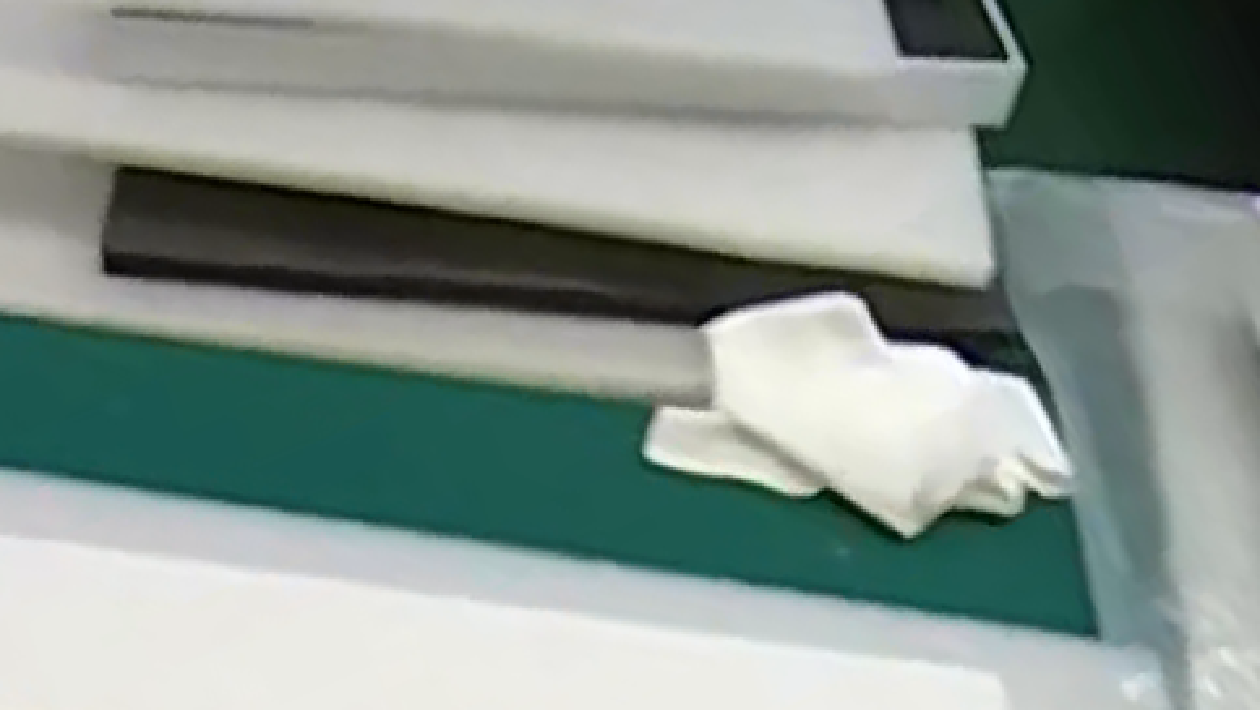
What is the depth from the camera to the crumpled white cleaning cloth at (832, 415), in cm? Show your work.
Edges: (707, 366), (1073, 472)
Physical span across the view ≈ 9.7 cm
Span in pixels = √((1073 − 707)² + (472 − 366)²) = 381 px
Focal length ≈ 2020 px
Distance from the camera = focal length × physical span / span in pixels = 2020 × 9.7 / 381 = 51.4 cm
